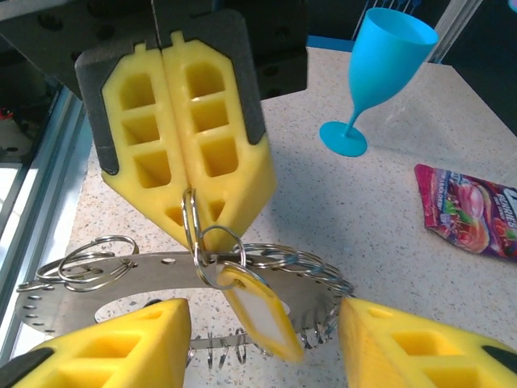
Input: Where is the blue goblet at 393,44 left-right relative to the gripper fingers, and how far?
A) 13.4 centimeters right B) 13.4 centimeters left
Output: A
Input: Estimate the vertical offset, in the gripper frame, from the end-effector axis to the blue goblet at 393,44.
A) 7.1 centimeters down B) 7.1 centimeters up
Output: B
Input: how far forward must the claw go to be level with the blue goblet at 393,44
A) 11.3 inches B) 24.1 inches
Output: A
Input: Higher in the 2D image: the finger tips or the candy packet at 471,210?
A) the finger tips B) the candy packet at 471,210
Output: B
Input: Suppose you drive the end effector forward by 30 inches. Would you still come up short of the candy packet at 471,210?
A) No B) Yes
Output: A
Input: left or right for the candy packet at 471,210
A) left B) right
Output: B
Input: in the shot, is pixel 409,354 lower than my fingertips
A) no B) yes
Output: B
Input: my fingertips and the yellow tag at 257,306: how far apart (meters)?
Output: 0.009 meters
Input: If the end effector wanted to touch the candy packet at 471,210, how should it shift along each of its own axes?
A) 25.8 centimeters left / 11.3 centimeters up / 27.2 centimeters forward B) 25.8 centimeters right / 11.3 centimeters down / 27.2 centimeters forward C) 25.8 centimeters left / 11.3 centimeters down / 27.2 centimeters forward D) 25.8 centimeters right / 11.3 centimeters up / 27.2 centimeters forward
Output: B
